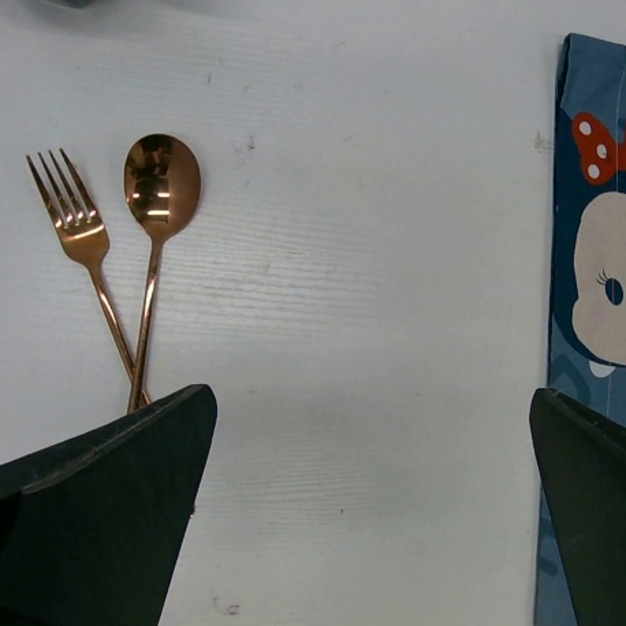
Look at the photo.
Is my hand over to the right of the spoon located at (161, 171)?
A. Yes B. No
A
Assuming the fingertips can cover 300mm in a straight line, is the fork located at (79, 228) too far for them to reach?
A. Yes B. No
B
